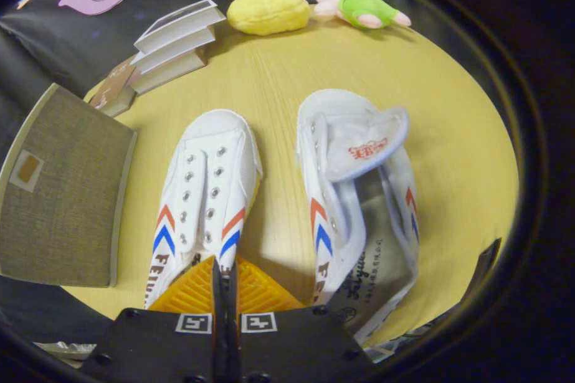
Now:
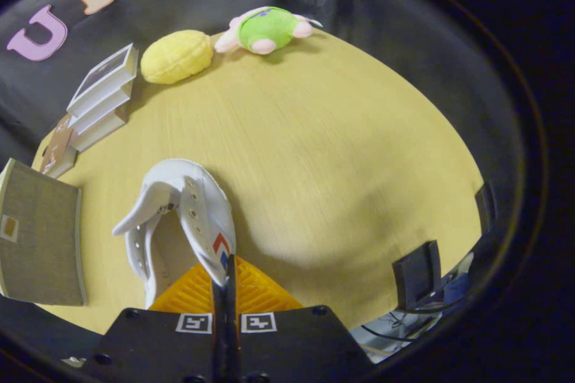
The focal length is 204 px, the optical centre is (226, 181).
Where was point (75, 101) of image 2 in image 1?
[146, 36]
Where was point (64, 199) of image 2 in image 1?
[114, 140]
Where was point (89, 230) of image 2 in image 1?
[140, 183]
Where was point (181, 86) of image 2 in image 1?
[276, 38]
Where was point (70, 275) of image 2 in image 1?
[99, 239]
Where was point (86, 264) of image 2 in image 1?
[125, 227]
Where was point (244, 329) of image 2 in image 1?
on the gripper
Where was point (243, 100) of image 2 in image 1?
[357, 63]
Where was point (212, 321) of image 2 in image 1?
on the gripper
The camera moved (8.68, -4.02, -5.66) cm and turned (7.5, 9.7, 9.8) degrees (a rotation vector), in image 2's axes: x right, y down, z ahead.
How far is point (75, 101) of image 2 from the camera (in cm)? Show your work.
Match in image 1: (146, 36)
Lens distortion: too large to triangulate
Estimated depth ≈ 31.3 cm
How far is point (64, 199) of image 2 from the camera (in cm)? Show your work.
Match in image 1: (114, 140)
Lens distortion: too large to triangulate
Estimated depth ≈ 29.7 cm
